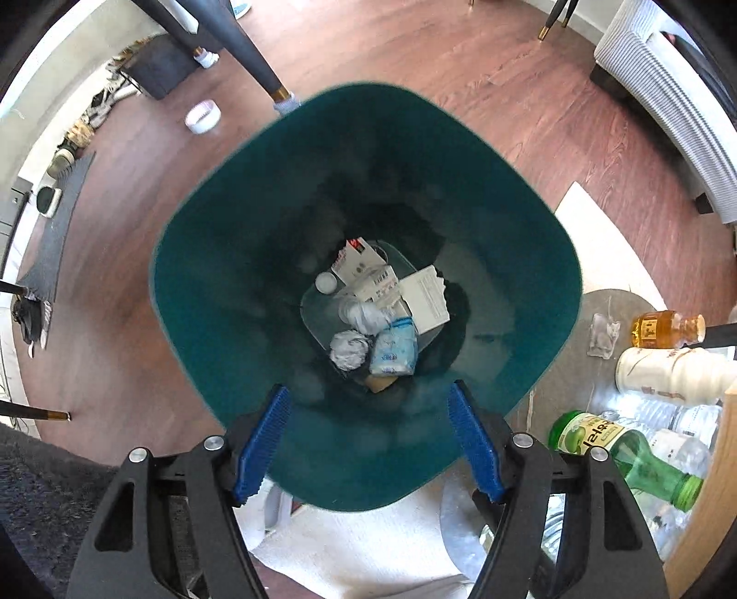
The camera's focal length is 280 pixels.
the surface at x=571, y=384 depth from viewpoint - 261 mm
range to the dark-green plastic trash bin at x=220, y=277 - 216 mm
the surface at x=142, y=229 compared to the surface at x=254, y=430, nearer - The surface at x=254, y=430
depth at the surface at x=184, y=120 - 491 mm
the surface at x=458, y=546 camera depth - 250 mm
camera depth of the surface at x=240, y=344 - 211 mm
lens-to-surface at x=247, y=205 distance - 194 mm
